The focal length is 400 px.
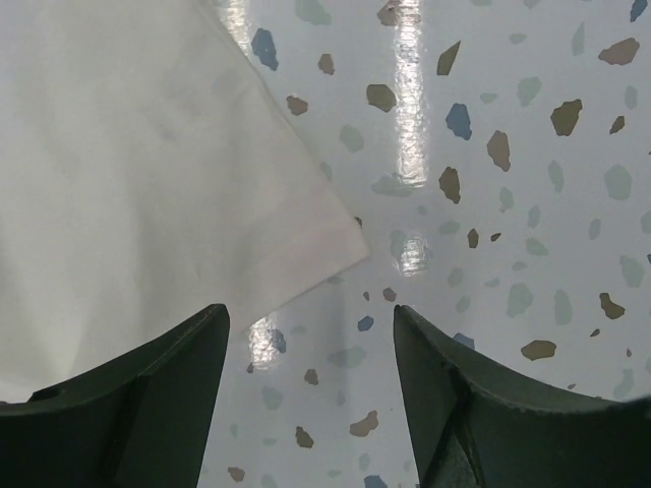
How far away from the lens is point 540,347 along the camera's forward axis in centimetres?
22.6

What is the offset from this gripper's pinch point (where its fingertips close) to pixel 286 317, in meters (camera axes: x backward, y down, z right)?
(-0.066, 0.014, -0.016)

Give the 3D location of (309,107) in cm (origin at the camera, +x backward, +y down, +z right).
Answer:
(-19.6, -6.9, -1.1)

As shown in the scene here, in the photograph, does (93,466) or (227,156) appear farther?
(227,156)

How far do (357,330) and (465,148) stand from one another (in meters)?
0.112

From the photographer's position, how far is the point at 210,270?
207mm

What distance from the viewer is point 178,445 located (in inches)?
3.84

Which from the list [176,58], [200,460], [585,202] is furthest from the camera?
[585,202]

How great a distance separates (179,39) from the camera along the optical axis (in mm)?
187

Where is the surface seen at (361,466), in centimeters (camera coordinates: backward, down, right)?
(-23.2, 12.9, 1.7)

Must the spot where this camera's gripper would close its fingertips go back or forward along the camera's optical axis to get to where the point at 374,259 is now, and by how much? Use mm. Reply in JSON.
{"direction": "forward", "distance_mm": 63}

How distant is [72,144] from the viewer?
0.192 meters

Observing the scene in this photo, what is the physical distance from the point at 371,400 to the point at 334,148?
14.1cm

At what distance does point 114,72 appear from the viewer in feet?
0.616

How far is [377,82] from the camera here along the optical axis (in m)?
0.196

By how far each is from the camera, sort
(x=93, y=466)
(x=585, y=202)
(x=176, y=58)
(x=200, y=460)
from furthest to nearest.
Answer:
(x=585, y=202)
(x=176, y=58)
(x=200, y=460)
(x=93, y=466)

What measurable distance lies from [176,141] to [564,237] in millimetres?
210

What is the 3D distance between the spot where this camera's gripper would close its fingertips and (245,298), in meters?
0.073

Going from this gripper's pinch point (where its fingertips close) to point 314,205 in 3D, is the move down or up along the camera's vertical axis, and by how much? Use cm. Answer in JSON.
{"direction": "up", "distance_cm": 4.6}

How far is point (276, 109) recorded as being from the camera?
0.640 ft

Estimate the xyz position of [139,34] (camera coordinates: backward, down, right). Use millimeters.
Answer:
(-186, -101, -91)

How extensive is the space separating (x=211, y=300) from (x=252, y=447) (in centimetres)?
9.1

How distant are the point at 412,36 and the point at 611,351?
20.9cm

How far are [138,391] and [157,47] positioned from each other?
17.2cm

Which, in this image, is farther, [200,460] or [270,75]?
[270,75]

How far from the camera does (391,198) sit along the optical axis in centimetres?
20.6
